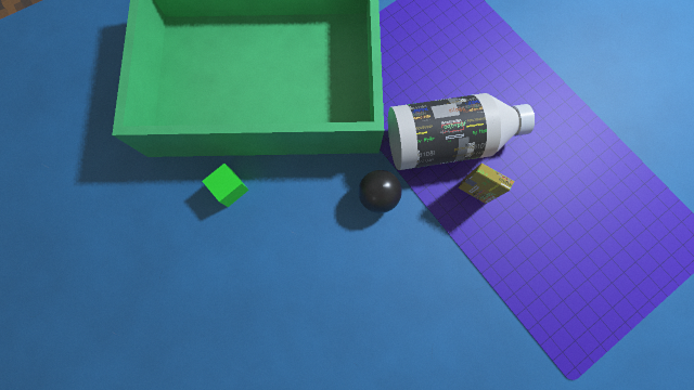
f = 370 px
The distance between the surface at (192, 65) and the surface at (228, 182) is 15cm.
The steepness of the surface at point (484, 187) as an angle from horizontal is 90 degrees.
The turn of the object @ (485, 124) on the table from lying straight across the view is 9 degrees.
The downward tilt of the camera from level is 77 degrees.
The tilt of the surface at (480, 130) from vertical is 62 degrees.
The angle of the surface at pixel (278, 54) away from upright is 90 degrees.
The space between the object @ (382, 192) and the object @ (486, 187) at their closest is 6cm.
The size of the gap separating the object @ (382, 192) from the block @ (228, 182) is 11cm.
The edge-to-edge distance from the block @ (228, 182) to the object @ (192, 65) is 2cm.
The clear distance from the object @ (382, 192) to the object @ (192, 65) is 3cm.
